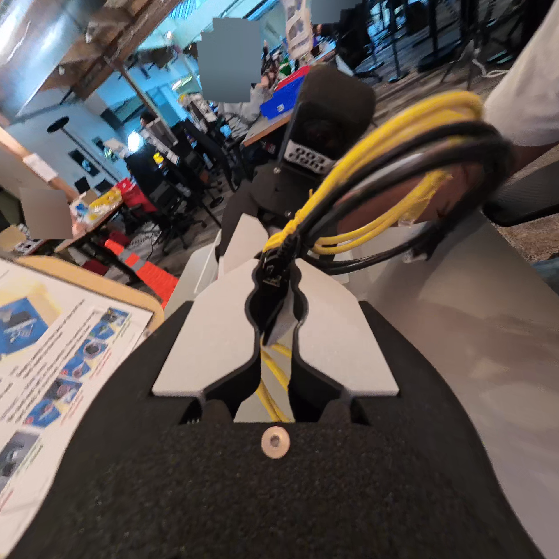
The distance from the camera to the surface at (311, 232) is 0.124 m.
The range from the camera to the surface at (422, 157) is 0.090 m.
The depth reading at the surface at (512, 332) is 0.261 m.
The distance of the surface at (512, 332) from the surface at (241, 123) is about 2.183 m.
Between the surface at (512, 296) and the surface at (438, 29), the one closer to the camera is the surface at (512, 296).
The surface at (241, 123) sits 1.902 m from the camera.
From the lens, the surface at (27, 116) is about 4.802 m away.
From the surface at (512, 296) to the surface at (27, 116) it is 7.826 m.
